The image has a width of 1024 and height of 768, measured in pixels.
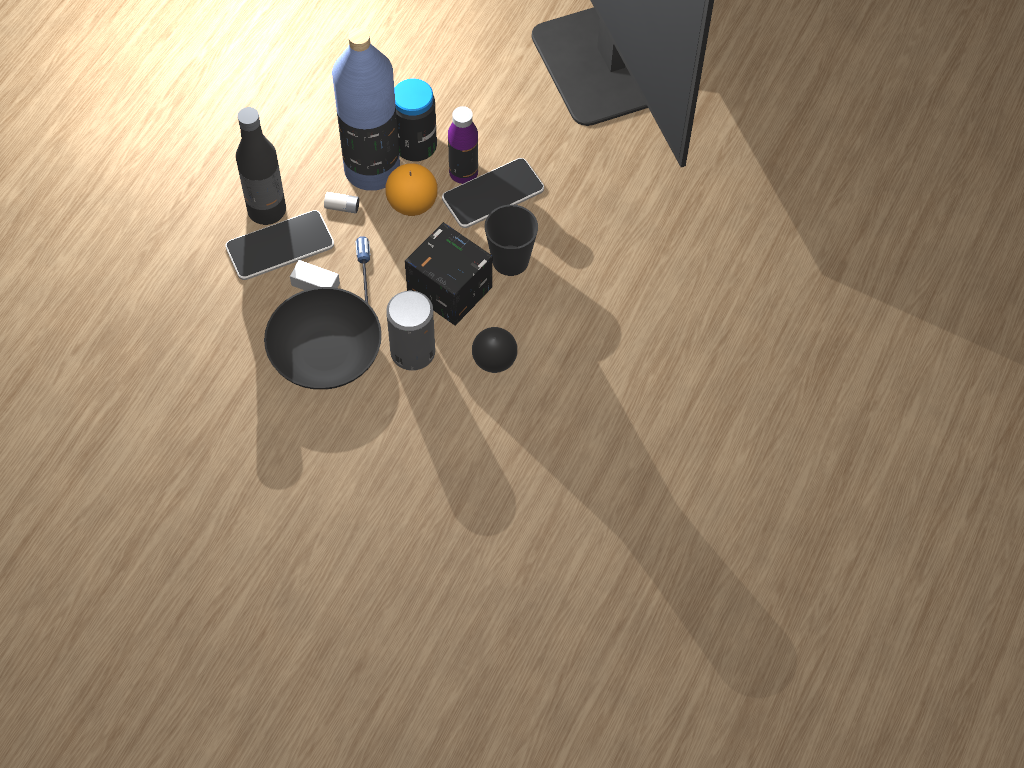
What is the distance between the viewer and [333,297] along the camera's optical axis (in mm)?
2495

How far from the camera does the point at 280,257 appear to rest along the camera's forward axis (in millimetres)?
2552

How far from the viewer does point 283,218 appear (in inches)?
102.23

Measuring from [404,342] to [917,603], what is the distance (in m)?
0.796

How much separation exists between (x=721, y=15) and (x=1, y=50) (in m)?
1.181

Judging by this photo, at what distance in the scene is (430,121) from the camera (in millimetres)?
2577

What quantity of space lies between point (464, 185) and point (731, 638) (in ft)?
2.701

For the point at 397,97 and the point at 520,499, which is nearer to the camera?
the point at 520,499

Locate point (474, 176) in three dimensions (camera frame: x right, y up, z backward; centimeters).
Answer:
(-5.8, 32.3, -262.9)

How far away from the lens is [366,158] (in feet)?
8.369

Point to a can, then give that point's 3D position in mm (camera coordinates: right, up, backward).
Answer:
(411, 330), at (-141, 75, -2366)

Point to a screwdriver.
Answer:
[363, 258]

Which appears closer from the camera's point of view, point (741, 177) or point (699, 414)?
point (699, 414)

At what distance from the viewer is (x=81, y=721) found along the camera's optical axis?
2.210m

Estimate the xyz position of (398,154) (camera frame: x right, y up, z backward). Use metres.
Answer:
(-0.175, 0.353, -2.603)

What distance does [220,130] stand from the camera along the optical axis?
2676mm

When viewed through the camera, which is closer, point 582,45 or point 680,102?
point 680,102

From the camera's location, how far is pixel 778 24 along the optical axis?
2796 millimetres

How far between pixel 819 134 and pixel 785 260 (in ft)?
0.820
